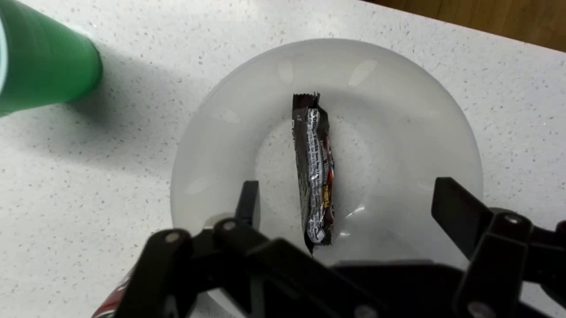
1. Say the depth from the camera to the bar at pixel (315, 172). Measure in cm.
24.3 centimeters.
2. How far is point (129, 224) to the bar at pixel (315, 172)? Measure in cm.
18.1 centimeters.
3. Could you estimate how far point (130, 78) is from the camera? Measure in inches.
10.7 inches.
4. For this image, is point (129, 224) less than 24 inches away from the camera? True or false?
True.
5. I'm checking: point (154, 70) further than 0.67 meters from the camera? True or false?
False.
